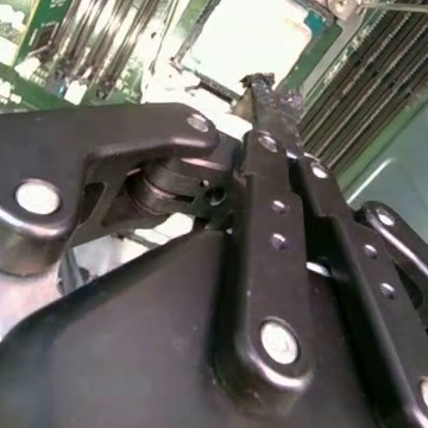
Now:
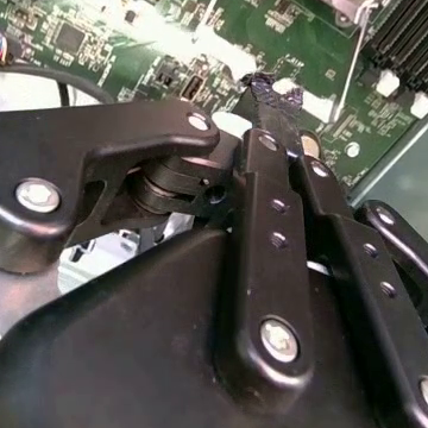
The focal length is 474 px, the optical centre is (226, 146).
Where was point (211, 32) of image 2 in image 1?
hidden
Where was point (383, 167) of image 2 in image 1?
hidden
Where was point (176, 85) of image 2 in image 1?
hidden
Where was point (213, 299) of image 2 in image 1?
on the gripper
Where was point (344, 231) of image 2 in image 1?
on the gripper
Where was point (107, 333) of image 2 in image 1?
on the gripper
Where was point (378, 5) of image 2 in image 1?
hidden
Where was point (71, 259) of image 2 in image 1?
hidden
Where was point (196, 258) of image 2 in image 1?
on the gripper
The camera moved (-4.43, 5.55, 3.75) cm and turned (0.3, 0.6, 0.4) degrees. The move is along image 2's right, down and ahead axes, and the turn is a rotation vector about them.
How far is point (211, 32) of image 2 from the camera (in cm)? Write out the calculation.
Match in image 1: hidden, so can't triangulate
Depth ~ 21.3 cm
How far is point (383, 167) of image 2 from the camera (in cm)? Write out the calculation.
Match in image 1: hidden, so can't triangulate
Depth ~ 24.2 cm
